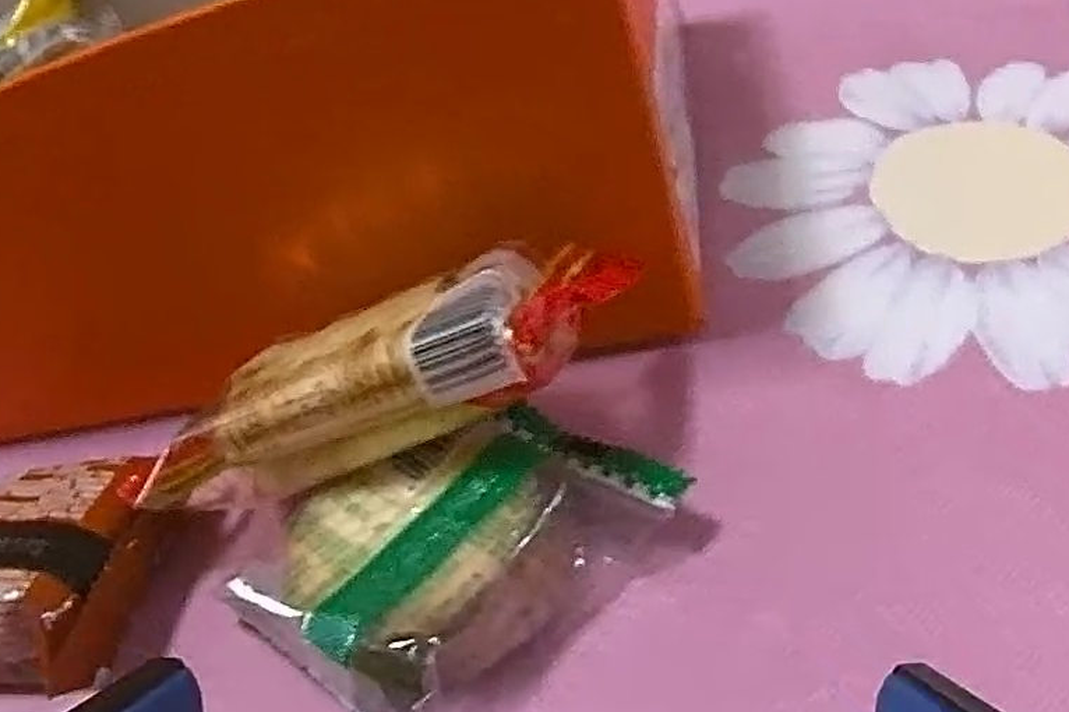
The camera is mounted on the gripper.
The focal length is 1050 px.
- the green-striped cracker pack breadth: 7 centimetres.
